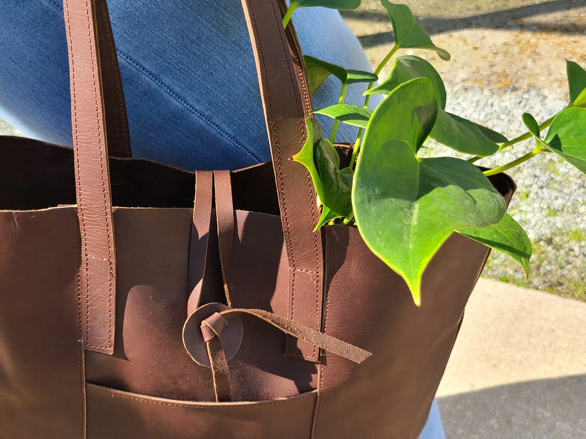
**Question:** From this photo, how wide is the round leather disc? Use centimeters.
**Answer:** About 4.2 cm.

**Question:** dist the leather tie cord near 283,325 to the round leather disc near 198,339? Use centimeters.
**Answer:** approx 6.1 cm

